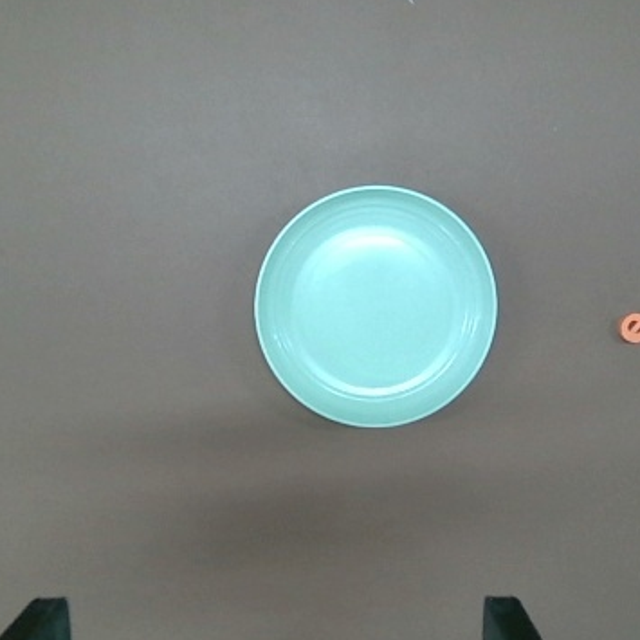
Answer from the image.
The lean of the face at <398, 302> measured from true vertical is 89 deg.
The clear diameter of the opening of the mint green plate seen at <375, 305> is 7.3 inches.
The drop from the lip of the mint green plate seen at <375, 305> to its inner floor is 0.8 inches.
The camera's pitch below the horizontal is 85 deg.
